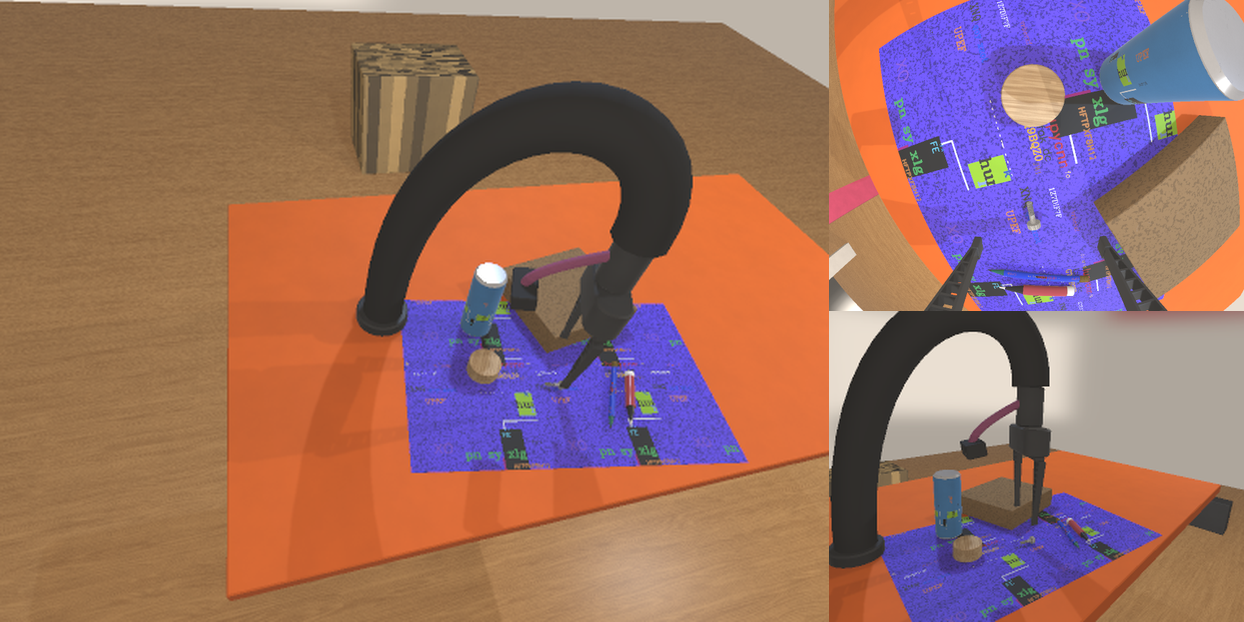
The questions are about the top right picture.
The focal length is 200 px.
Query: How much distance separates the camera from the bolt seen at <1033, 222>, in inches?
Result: Roughly 7.6 inches
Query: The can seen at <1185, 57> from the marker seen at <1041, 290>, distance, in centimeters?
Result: Roughly 27.6 centimeters
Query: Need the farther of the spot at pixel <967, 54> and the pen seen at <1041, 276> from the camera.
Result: The pen seen at <1041, 276>
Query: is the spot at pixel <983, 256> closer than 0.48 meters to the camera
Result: Yep
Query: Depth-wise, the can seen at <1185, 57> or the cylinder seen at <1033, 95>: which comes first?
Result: The can
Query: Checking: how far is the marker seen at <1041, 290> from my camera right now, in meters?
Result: Roughly 0.215 meters
